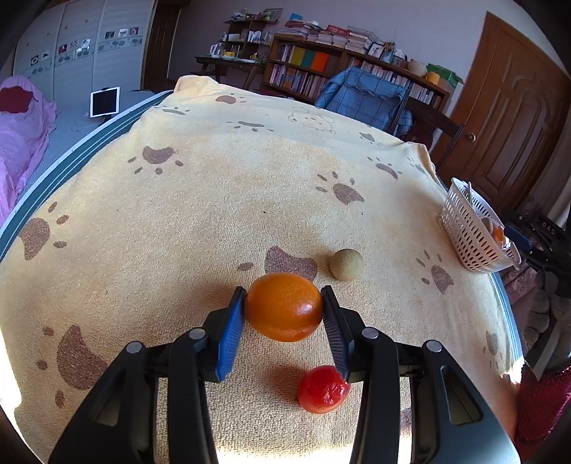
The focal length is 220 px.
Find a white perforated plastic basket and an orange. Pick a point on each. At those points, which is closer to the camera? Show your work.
White perforated plastic basket: at (459, 221), depth ≈ 24.3 cm
Orange: at (284, 306), depth ≈ 9.9 cm
Depths: 9.9 < 24.3
Answer: orange
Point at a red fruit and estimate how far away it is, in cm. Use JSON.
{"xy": [324, 389], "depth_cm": 8.9}
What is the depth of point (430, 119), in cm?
93.0
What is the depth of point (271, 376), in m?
0.109
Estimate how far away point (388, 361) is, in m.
0.057
